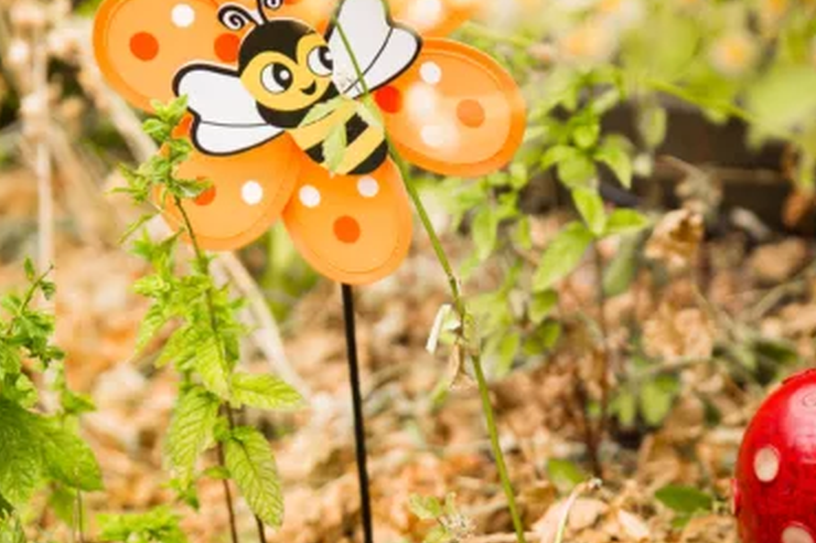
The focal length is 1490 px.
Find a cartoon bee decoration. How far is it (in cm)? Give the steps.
Location: (301, 78)
Edges: (188, 109), (422, 43)
Apparent size = √((422 - 188)² + (109 - 43)²) = 243 px
Real size ≈ 11.7 cm
Distance from the camera = focal length · real size / apparent size = 1490 · 11.7 / 243 = 71.7 cm
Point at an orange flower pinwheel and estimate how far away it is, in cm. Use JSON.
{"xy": [314, 62], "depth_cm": 71.6}
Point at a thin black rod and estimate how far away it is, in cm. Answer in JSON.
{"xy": [362, 475], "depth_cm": 77.7}
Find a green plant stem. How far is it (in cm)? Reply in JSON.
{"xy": [477, 374], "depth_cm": 69.3}
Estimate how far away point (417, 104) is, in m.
0.710
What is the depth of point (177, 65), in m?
0.729
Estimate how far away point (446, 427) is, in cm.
103.5
